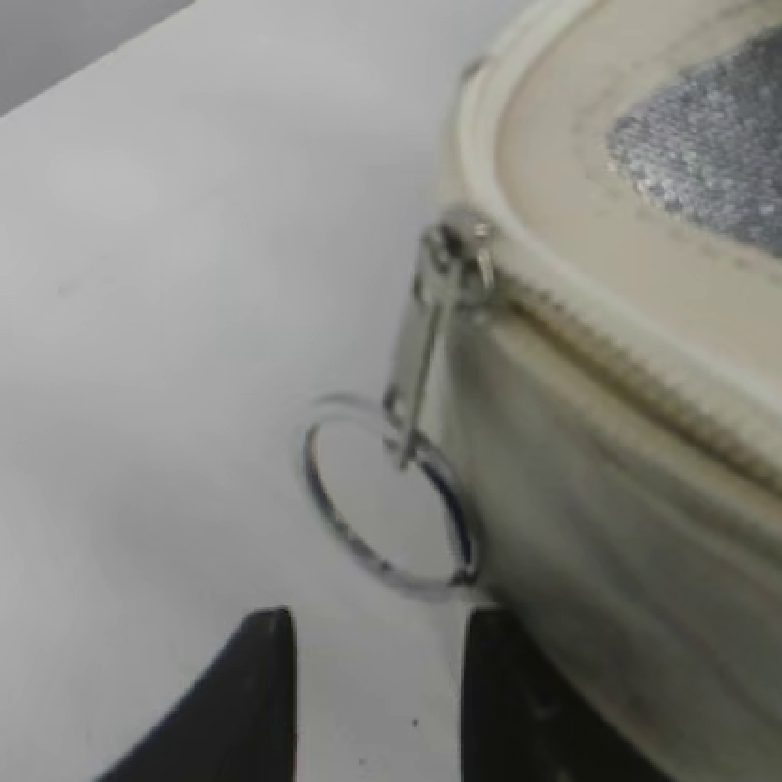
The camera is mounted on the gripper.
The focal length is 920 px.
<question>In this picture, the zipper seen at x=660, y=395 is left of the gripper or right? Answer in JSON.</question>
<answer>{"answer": "right"}</answer>
